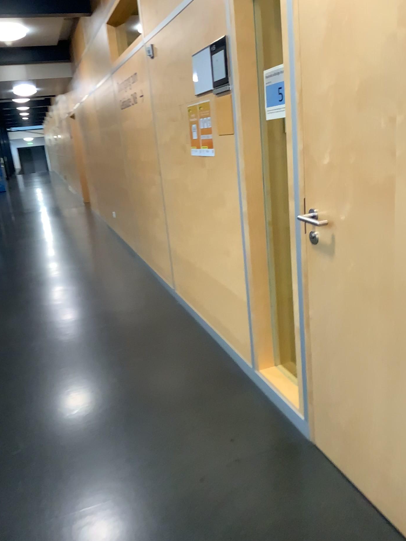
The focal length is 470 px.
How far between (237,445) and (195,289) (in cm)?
147

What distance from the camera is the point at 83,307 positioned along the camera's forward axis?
4.07 m

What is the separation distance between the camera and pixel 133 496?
73.6 inches

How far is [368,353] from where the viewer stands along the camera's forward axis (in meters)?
1.57

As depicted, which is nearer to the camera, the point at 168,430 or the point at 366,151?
the point at 366,151

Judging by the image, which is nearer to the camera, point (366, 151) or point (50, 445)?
point (366, 151)

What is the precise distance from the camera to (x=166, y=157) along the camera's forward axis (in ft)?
11.5

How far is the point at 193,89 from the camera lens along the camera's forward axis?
2.63 metres

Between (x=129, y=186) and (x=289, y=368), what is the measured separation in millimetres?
3133

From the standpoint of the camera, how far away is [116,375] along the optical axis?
2.86m

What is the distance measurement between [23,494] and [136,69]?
344 centimetres

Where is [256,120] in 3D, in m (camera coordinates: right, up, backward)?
(0.25, 0.71, -2.19)

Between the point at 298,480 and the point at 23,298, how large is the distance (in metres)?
3.34

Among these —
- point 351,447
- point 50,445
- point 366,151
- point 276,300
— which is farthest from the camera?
point 276,300

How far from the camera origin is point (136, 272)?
4.91 meters

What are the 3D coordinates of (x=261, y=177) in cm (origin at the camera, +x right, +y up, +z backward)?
(30, 47, -236)

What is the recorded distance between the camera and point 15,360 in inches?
126

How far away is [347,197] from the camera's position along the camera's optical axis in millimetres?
1519

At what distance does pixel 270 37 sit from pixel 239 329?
1.54 m

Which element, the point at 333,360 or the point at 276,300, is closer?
the point at 333,360

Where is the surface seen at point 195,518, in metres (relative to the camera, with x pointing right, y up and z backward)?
(-0.03, -0.92, -1.74)

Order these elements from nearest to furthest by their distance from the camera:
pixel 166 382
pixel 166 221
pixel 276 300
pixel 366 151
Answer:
1. pixel 366 151
2. pixel 276 300
3. pixel 166 382
4. pixel 166 221

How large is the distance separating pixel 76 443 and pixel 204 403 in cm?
67
